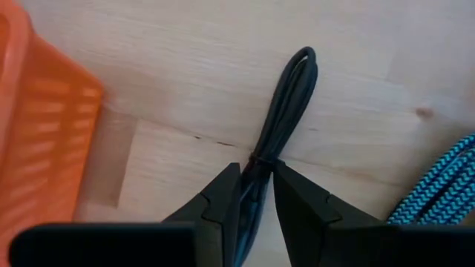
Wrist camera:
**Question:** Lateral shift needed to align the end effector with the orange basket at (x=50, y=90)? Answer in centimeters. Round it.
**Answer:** left 7 centimetres

